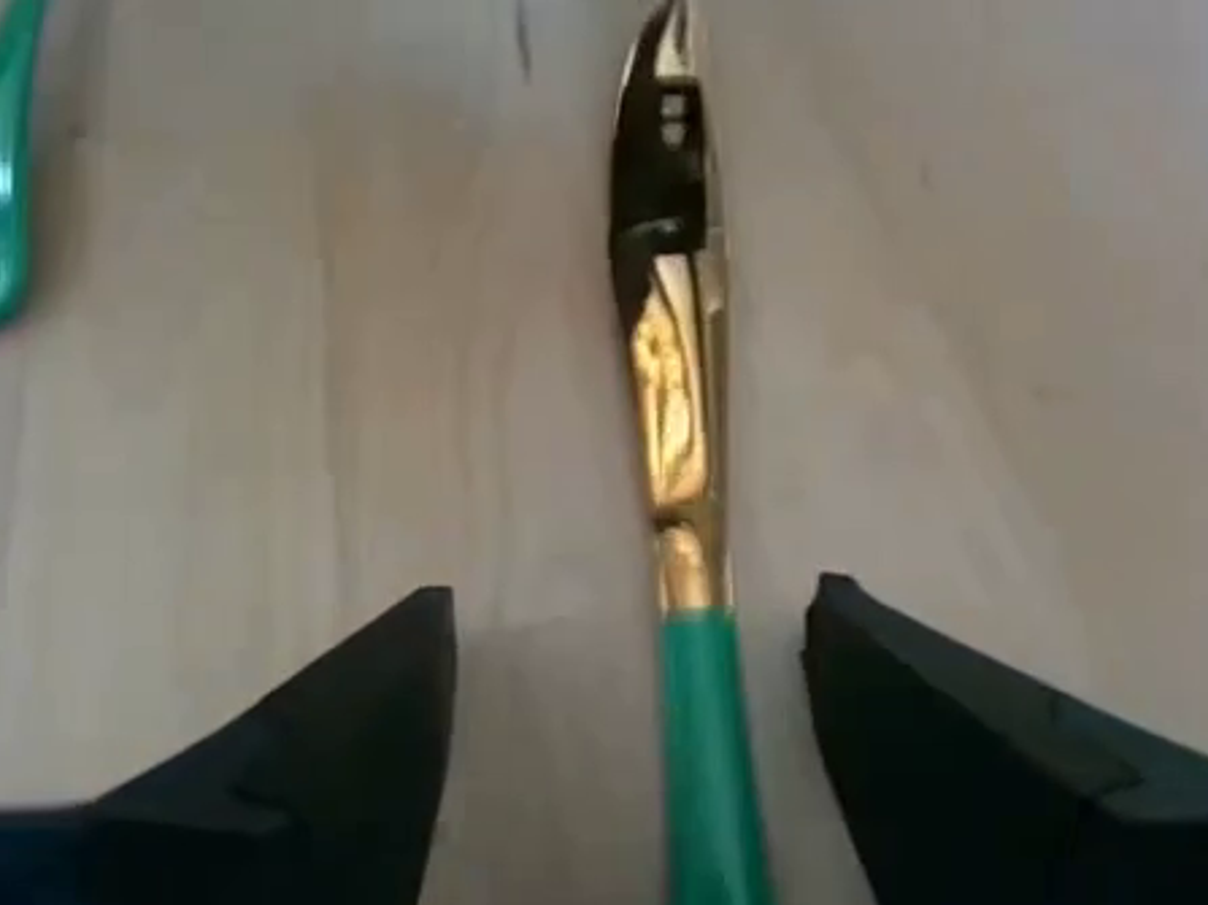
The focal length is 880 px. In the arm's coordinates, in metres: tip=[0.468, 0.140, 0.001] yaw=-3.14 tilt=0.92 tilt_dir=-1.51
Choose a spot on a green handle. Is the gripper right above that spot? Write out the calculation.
Green handle: pixel (706, 784)
Spot straight below the gripper: (635, 638)
Offset right in the image ≈ 0.007 m
Offset up in the image ≈ -0.019 m
Image right, in the arm's axes = (cos(yaw), sin(yaw)) = (cos(-3.14), sin(-3.14)) = (-1.000, -0.002)
Image up, in the arm's axes = (-sin(yaw), cos(yaw)) = (0.002, -1.000)
Move = offset right × image right + offset up × image up = 0.007 × (-1.000, -0.002) + (-0.019) × (0.002, -1.000) = (-0.007, 0.019) m
Target = tip + move = (0.468, 0.140) + (-0.007, 0.019) = (0.461, 0.159) m
Distance to move = √((-0.007)² + 0.019²) = 0.02025 m
Lined up (within 0.02 m)? 0.02025 ≥ 0.02, so no
